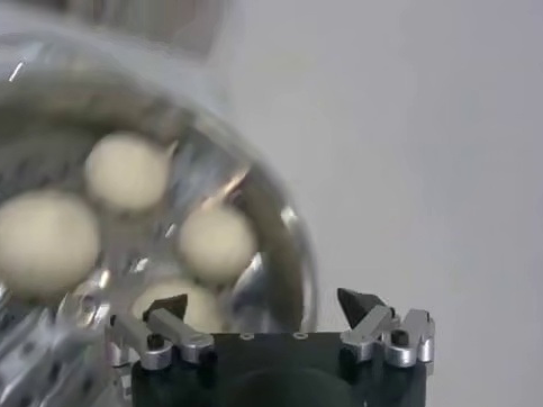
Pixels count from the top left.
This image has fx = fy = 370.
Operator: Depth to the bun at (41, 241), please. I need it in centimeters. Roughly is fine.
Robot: The camera is 25 centimeters from the bun at (41, 241).
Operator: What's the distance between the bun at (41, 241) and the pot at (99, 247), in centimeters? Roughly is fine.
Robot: Estimated: 5 centimeters.
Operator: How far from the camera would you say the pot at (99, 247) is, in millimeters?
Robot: Roughly 298 millimeters from the viewpoint.
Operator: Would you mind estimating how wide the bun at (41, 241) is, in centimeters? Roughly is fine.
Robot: Close to 8 centimeters.
